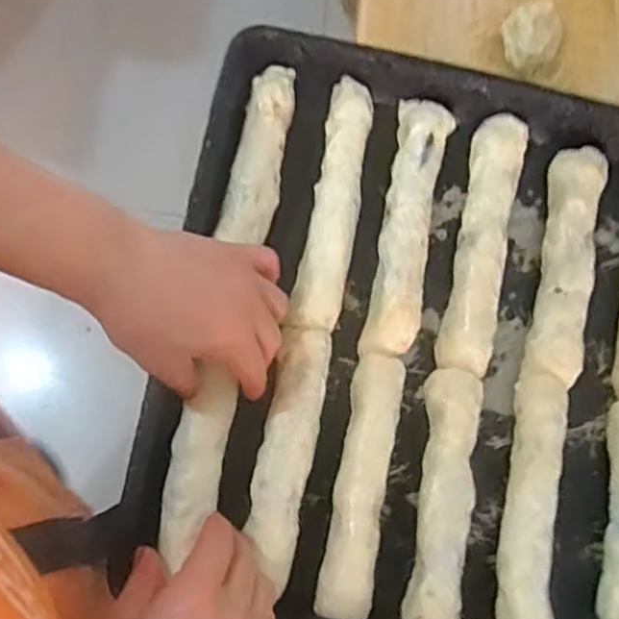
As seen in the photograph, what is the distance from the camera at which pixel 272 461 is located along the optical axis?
461mm

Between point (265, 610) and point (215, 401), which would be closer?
point (265, 610)

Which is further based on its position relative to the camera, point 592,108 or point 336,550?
point 592,108

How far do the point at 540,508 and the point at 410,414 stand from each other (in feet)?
0.35

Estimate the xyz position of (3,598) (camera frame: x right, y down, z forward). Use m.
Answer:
(-0.115, 0.108, 0.260)

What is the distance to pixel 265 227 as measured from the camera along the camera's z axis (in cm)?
49.7

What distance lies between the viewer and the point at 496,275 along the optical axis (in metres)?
0.51

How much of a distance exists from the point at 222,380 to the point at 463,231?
0.20m

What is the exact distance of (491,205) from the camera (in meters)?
0.51

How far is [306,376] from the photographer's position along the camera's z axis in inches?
18.57

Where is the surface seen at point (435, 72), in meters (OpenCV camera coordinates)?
(0.090, -0.167, 0.519)

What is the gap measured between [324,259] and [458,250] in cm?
10.0

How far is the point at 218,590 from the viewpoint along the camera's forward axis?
0.36m

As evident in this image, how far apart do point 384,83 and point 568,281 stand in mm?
194

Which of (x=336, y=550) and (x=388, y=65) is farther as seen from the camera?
(x=388, y=65)

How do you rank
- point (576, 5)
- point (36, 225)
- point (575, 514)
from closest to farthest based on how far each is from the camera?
point (36, 225), point (575, 514), point (576, 5)

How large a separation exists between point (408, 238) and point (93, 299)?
0.23 meters

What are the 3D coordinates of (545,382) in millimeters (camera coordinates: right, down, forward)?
(163, 51, 493)

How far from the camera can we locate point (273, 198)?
0.50 meters

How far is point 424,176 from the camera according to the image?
0.51 meters

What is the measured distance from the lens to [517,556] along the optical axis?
46.5 cm

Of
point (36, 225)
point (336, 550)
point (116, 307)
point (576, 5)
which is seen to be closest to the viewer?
point (36, 225)

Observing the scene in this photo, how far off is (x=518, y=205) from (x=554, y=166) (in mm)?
38
